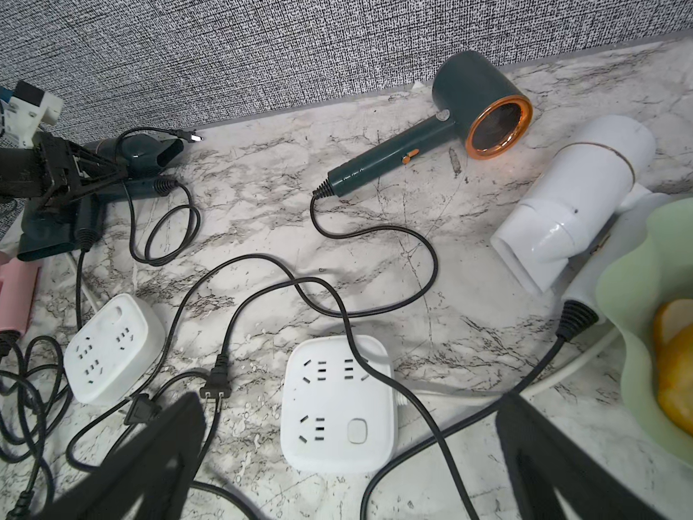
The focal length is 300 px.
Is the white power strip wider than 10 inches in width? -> No
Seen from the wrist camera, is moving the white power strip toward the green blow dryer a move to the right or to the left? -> right
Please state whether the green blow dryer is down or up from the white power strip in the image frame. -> up
